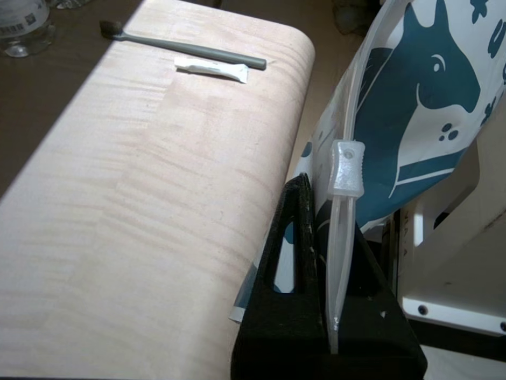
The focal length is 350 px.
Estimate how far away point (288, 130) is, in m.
0.35
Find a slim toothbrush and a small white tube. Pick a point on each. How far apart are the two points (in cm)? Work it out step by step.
Slim toothbrush: at (188, 49), depth: about 36.6 cm
Small white tube: at (212, 68), depth: about 35.2 cm
Difference across the image: about 3.8 cm
Depth difference = 36.6 - 35.2 = 1.4 cm
Straight-line distance = sqrt(difference across the image^2 + depth difference^2) = sqrt(3.8^2 + 1.4^2) = 4.0 cm
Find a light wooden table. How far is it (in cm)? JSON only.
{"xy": [123, 215], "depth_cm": 27.4}
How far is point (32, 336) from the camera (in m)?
0.23
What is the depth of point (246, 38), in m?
0.39
